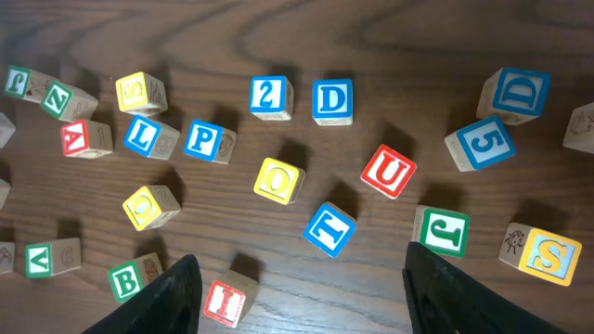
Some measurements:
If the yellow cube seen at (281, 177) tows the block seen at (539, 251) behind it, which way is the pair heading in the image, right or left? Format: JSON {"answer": "left"}
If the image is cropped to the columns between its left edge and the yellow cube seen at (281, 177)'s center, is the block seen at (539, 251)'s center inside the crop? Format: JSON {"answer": "no"}
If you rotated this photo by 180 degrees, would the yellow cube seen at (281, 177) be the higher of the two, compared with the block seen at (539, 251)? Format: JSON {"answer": "no"}
